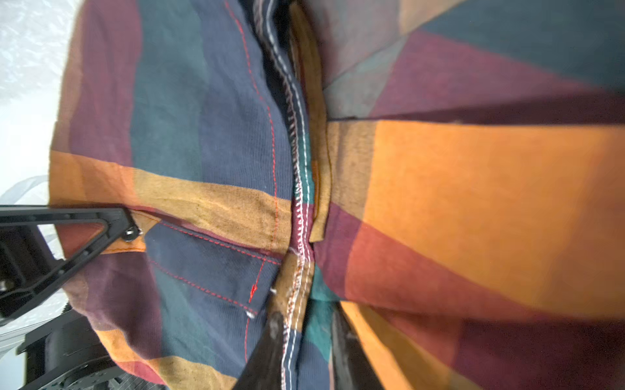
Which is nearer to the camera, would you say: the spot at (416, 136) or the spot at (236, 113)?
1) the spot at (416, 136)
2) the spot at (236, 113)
1)
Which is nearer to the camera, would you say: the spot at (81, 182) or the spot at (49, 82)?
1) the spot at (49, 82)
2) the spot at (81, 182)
2)
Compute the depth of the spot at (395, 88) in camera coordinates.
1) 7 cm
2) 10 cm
1)
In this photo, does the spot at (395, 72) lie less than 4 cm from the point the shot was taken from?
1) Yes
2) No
2)
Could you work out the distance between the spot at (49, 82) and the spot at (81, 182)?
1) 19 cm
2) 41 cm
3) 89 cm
2)
